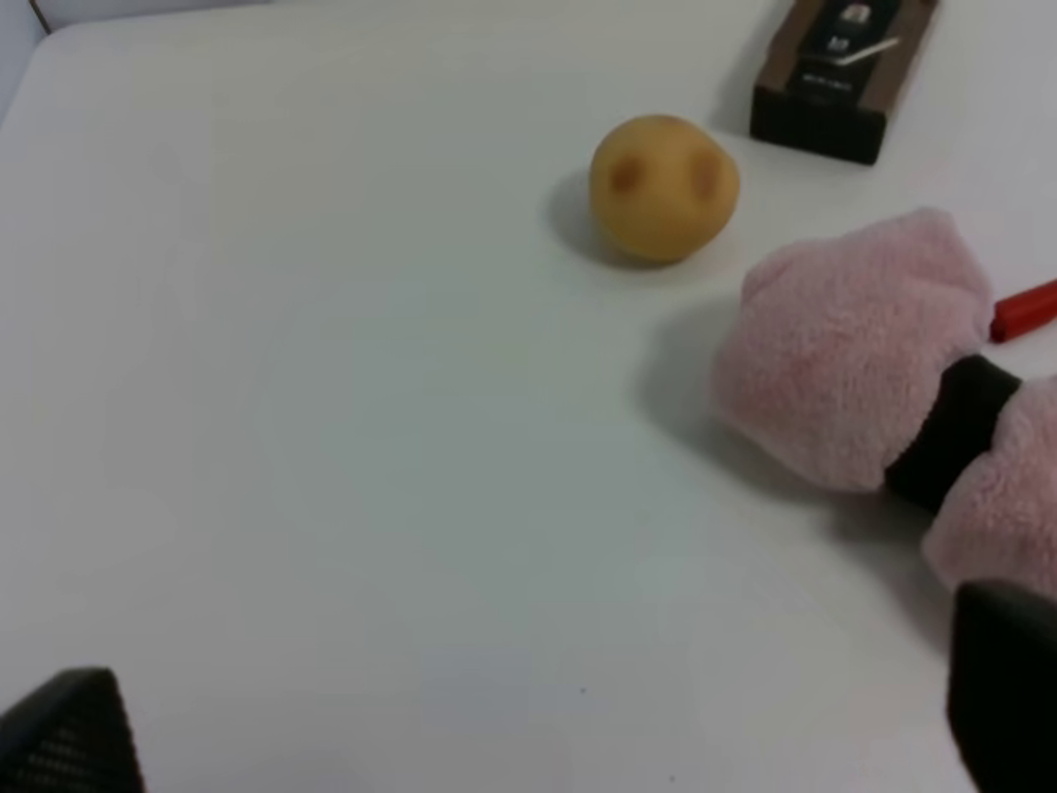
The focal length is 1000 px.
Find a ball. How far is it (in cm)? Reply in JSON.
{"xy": [666, 187], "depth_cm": 44.8}
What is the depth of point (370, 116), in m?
0.584
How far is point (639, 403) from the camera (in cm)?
43.2
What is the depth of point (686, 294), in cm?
47.1
